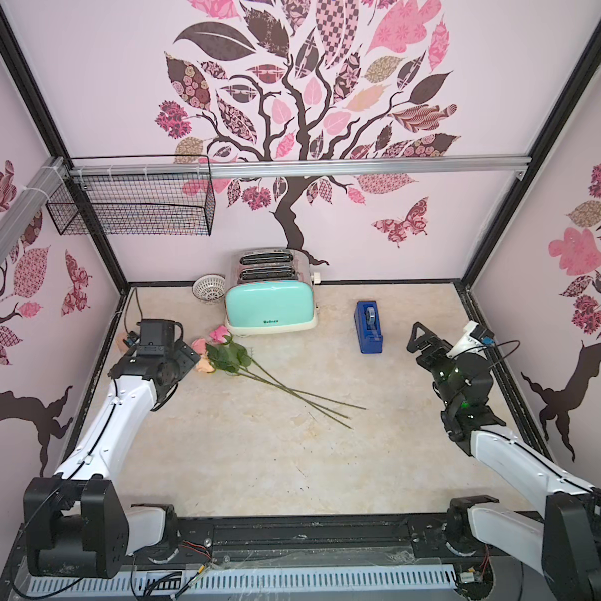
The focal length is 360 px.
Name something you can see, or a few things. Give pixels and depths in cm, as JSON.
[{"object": "patterned ceramic bowl", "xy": [208, 287], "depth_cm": 119.0}]
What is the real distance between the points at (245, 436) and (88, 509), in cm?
52.8
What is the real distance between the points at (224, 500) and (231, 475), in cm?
5.4
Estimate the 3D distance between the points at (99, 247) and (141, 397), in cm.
73.5
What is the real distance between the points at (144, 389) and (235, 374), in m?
0.452
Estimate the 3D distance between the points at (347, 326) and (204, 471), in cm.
57.3
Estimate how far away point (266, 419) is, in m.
0.929
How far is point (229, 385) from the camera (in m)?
0.989
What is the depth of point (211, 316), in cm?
114.8
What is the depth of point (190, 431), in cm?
91.5
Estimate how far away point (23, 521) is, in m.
0.404
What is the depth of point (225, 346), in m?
1.060
